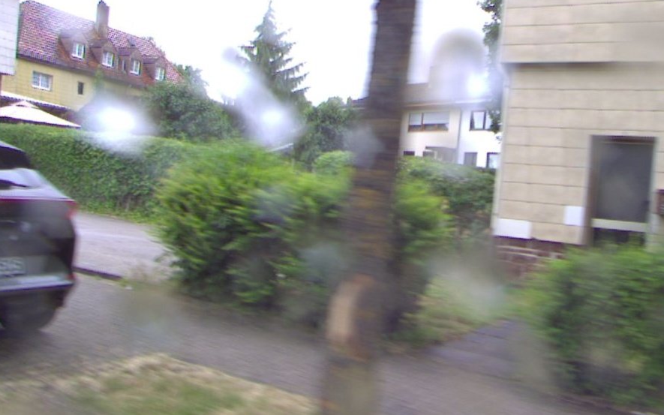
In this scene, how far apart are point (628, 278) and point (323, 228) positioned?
2.93m

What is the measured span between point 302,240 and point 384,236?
3.90 meters

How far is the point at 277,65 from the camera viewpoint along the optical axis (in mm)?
35397

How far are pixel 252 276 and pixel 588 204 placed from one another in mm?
5565

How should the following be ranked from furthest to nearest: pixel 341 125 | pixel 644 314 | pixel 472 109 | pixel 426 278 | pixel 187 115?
pixel 341 125
pixel 472 109
pixel 187 115
pixel 426 278
pixel 644 314

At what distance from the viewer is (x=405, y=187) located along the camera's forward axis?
288 centimetres

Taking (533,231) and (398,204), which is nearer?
(398,204)

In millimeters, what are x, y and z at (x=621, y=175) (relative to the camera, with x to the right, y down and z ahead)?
(4195, -439, 10363)

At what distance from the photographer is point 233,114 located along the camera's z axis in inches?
1423

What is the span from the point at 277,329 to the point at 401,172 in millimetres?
4120

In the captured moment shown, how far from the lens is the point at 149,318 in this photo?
6.85m

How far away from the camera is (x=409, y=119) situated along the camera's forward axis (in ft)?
9.40

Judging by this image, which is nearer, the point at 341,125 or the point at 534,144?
the point at 534,144

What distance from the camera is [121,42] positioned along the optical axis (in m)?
65.3

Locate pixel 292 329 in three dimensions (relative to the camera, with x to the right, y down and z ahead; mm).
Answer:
(-347, 1067, 6793)

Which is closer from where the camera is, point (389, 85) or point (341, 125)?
point (389, 85)

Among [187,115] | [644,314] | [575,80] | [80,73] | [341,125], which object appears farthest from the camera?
[80,73]

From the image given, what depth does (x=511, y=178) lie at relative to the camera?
11088 millimetres

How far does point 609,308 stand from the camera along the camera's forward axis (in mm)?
5226

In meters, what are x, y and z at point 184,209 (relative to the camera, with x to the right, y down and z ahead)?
(-1.50, 0.01, 7.82)

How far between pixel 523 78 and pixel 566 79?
67 cm

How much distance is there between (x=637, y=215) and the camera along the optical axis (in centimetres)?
1019

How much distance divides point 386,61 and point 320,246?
13.1 ft
